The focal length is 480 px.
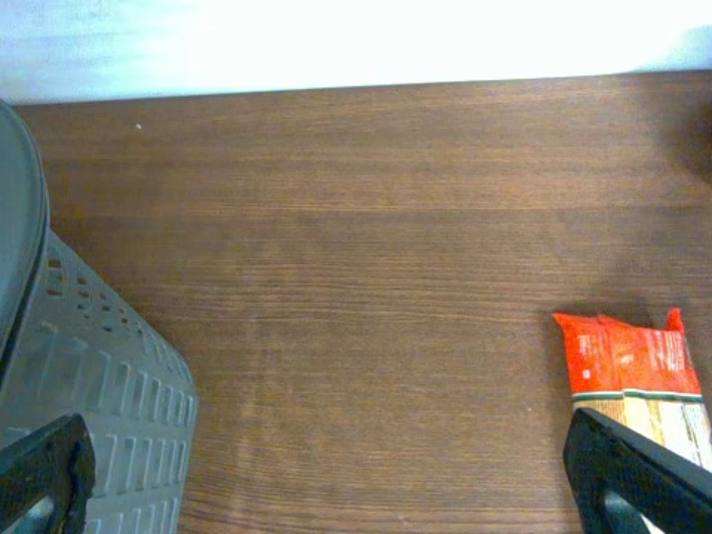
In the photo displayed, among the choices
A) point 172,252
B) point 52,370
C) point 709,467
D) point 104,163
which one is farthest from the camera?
point 104,163

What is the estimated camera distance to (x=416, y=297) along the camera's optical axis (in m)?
0.418

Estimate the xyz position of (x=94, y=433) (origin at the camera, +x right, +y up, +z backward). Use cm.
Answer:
(-11.9, -7.6, -21.2)

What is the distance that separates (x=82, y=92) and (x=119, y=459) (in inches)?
17.93

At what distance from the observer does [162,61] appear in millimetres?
487

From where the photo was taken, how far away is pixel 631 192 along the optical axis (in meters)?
0.440

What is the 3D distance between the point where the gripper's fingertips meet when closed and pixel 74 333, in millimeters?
153

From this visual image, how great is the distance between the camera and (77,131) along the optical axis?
51.9cm

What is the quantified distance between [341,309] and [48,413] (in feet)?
0.866

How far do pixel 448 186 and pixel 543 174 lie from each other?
3.45 inches

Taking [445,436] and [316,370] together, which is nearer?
[445,436]

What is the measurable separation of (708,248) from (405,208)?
0.838ft

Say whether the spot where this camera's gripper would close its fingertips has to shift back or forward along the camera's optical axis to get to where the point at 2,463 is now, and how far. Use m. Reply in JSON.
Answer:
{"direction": "back", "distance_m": 0.025}

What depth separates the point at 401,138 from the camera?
481 millimetres

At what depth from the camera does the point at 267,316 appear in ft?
1.382

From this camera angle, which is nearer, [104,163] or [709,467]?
[709,467]

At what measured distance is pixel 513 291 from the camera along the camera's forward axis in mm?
414

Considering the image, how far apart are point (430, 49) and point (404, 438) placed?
35.7cm

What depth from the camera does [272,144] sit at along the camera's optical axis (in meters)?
0.491

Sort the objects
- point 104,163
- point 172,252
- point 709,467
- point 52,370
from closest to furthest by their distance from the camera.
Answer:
point 52,370
point 709,467
point 172,252
point 104,163

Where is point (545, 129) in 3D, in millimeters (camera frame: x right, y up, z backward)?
(182, 132, -472)

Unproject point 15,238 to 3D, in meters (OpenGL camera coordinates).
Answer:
(-0.106, 0.009, -0.144)

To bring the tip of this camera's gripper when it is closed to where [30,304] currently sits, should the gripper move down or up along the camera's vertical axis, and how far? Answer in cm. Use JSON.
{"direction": "up", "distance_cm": 2.2}

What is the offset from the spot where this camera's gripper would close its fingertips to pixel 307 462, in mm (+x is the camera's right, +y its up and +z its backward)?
(-32, -118, -278)

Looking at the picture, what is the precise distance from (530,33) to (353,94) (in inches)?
6.92

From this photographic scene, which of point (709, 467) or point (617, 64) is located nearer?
point (709, 467)

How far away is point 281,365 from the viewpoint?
0.404m
